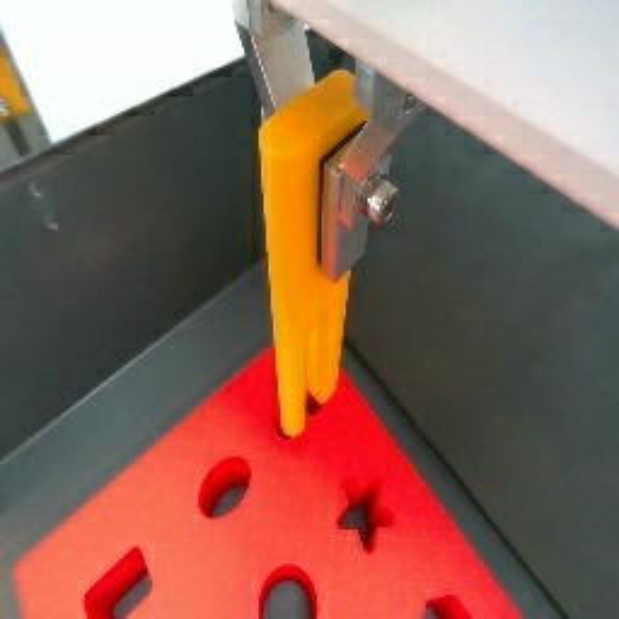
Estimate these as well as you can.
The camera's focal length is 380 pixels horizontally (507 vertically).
- greater camera distance (point [450, 593], point [436, 320]): Point [436, 320]
- point [438, 199] distance to camera: 31.5 centimetres
- farther object (point [73, 414] | point [284, 458]): Point [73, 414]
- point [571, 460] z distance from camera: 26.2 centimetres
- depth reading for point [533, 317]: 27.6 centimetres
